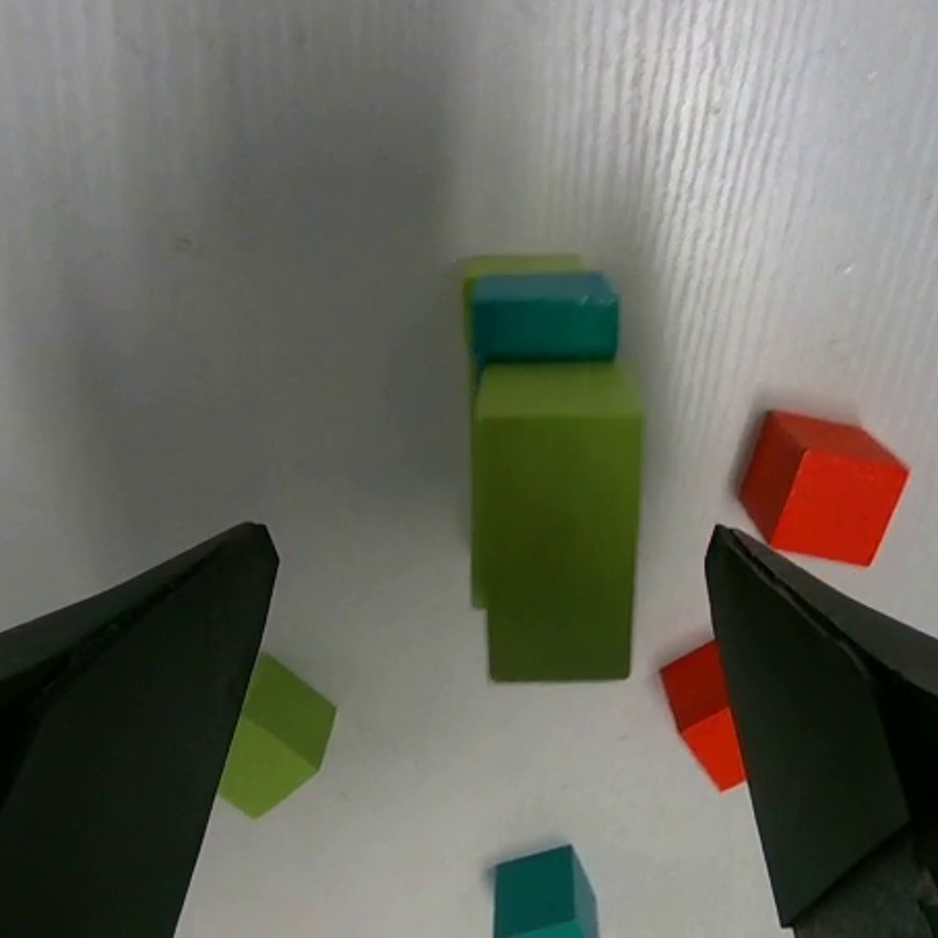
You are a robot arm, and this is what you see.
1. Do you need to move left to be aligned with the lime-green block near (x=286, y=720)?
Yes
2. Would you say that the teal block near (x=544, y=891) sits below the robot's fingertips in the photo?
Yes.
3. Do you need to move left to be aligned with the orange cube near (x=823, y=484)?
No
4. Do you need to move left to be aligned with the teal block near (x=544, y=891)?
No
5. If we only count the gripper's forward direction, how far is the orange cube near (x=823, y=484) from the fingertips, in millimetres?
Approx. 24 millimetres.
